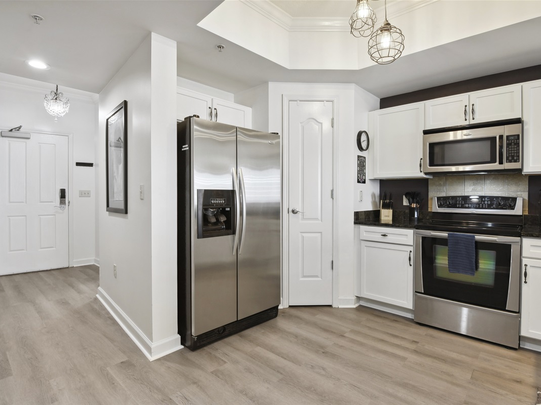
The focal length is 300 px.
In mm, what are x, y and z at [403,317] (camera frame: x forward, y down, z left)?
(3062, 1183, -1371)

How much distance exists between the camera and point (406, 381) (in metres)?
1.97

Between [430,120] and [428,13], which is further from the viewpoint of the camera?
[430,120]

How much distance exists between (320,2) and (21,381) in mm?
3660

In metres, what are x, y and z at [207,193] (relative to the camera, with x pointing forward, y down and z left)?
(2.46, -0.08, 0.51)

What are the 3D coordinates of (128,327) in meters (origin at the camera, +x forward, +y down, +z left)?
(2.76, 1.13, 1.28)

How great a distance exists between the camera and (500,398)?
1.80 meters

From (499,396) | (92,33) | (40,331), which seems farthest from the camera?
(40,331)

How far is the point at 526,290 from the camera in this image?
7.65 ft

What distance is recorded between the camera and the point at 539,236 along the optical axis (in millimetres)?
2272

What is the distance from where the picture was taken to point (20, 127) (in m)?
4.63

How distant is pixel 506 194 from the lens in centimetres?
288

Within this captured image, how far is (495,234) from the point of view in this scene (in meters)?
2.44

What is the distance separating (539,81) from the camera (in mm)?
2492

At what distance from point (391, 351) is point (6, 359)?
2.92 m

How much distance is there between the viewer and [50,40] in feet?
7.96

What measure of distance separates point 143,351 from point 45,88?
448 centimetres

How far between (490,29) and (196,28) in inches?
87.2

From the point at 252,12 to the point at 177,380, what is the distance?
2.97 m

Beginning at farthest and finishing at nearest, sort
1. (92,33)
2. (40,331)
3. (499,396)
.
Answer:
(40,331)
(92,33)
(499,396)

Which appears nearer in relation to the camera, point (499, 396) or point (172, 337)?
point (499, 396)

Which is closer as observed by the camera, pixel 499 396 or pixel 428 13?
pixel 499 396

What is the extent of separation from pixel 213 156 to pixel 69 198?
12.9 ft
